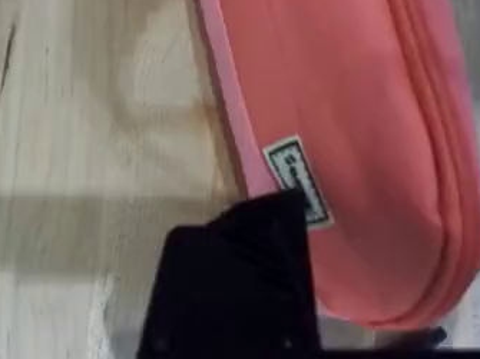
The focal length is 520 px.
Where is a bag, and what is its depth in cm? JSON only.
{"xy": [340, 73], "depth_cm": 18.0}
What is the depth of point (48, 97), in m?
0.222
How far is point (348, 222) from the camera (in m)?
0.185
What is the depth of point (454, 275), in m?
0.163
